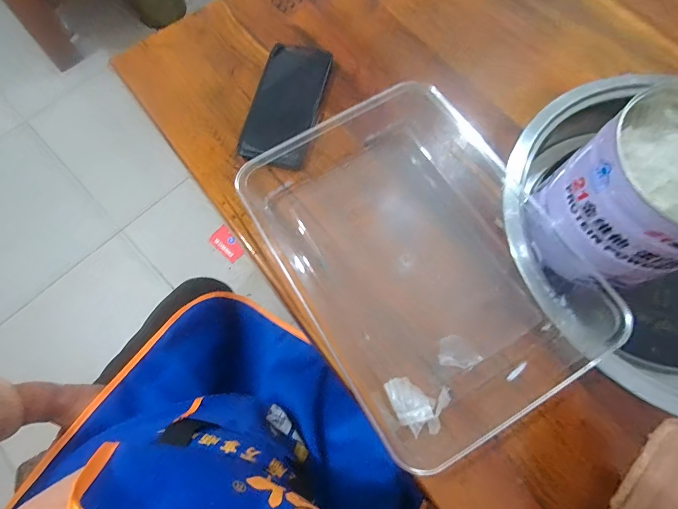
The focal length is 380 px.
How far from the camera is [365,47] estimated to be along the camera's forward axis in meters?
0.51

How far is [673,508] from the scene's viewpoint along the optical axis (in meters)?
0.26

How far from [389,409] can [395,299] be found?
10.4 centimetres

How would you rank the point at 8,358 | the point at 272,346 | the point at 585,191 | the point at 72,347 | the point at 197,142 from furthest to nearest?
the point at 72,347
the point at 8,358
the point at 272,346
the point at 197,142
the point at 585,191

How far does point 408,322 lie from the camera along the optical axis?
0.38 metres

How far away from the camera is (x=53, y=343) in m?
1.21

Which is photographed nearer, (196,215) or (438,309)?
(438,309)

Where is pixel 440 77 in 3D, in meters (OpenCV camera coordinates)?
(0.125, -0.221, 0.492)

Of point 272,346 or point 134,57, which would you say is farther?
point 272,346

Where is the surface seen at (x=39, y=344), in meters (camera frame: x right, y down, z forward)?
(-0.977, 0.292, 1.179)

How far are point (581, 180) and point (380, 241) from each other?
0.607ft

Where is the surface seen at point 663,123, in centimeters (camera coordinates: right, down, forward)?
(27.1, -11.0, 34.6)

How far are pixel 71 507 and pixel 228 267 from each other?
105.6 cm

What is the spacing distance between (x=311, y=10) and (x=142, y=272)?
3.686ft

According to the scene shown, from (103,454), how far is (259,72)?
44.2 cm

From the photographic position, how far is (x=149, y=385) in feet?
1.65

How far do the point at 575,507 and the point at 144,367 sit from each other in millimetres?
500

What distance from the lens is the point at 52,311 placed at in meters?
1.18

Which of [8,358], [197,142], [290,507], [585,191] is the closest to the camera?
[290,507]

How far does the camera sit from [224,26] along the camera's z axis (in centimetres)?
50.2

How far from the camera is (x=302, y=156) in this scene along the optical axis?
432 millimetres

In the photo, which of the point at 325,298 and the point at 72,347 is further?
the point at 72,347

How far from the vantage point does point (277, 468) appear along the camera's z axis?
39.6 centimetres
